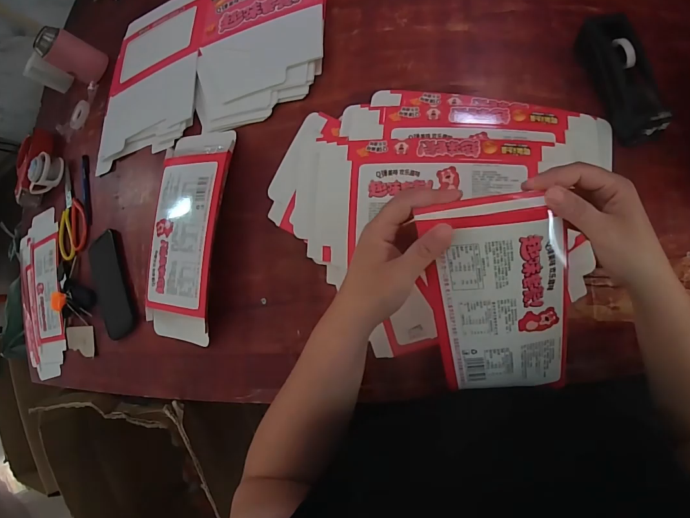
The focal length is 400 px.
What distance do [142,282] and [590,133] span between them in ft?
2.079

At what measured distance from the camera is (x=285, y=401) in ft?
1.128

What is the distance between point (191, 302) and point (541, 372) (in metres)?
0.411

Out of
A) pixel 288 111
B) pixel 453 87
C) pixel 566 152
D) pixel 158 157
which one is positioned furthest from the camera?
pixel 158 157

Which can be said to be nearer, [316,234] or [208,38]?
[316,234]

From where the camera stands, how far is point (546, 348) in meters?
0.329

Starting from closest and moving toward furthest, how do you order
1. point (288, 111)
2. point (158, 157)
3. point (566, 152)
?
point (566, 152), point (288, 111), point (158, 157)

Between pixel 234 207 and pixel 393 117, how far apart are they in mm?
227

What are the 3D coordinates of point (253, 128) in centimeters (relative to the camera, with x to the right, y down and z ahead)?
(-12.8, -17.1, 50.2)

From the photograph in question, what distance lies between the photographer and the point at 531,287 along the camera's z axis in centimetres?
30.1

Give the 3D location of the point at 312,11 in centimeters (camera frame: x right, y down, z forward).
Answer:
(-6.4, -33.7, 47.1)

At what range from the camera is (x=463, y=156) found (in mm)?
401

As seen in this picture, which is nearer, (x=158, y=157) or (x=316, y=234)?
(x=316, y=234)

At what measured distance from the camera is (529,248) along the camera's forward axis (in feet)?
0.935

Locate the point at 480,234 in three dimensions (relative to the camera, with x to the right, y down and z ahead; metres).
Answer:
(0.104, -0.020, 0.292)

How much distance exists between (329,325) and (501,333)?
0.499 ft

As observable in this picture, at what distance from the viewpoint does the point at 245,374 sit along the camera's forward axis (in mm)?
486

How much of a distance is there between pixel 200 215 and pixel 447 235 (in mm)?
325

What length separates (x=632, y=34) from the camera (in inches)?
11.69

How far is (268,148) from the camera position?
0.491 meters

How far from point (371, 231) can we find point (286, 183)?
19.5 cm

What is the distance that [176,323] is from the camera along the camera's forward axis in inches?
20.04
